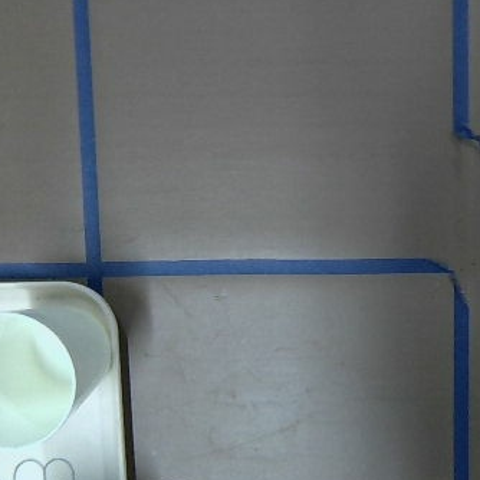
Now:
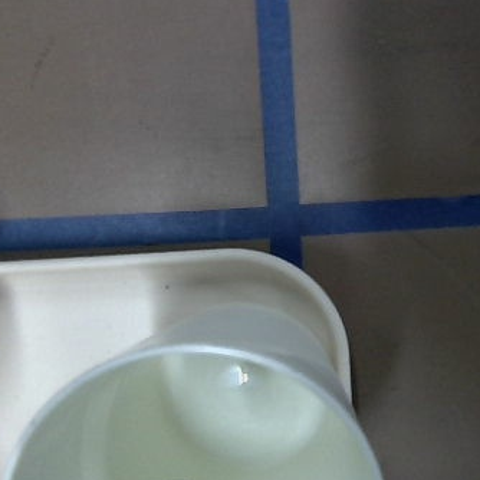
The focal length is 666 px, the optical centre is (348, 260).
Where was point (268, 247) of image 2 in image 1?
[85, 282]
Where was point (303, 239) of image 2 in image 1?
[103, 278]
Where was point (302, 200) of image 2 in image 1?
[103, 259]
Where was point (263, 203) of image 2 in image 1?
[84, 260]
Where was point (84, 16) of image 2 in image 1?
[6, 174]
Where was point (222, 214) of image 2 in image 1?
[65, 265]
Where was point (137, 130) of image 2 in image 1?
[27, 225]
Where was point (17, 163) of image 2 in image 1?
out of view
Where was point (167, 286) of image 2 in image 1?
[37, 297]
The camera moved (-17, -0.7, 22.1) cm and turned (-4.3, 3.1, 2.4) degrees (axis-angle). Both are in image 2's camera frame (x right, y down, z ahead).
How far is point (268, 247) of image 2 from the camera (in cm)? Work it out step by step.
In image 1: (85, 282)
Lens distortion: small
Corrected for the turn = (85, 282) rotated by (4.3, -3.1, -2.4) degrees = (43, 244)
Parallax in x = 43 - 268 = -225 px
Pixels from centre = 43 - 348 = -305 px
Depth = (focal length * move right - pixels from centre * move ahead) / parallax = (666 * (-17) - (-305) * 22.1) / (-225) = (-11322 - (-6740.5)) / (-225) = -4581.5 / (-225) = 20.4 cm
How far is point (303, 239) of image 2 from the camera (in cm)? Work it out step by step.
In image 1: (103, 278)
Lens distortion: small
Corrected for the turn = (103, 278) rotated by (4.3, -3.1, -2.4) degrees = (61, 239)
Parallax in x = 61 - 303 = -242 px
Pixels from centre = 61 - 348 = -287 px
Depth = (focal length * move right - pixels from centre * move ahead) / parallax = (666 * (-17) - (-287) * 22.1) / (-242) = (-11322 - (-6342.7)) / (-242) = -4979.3 / (-242) = 20.6 cm
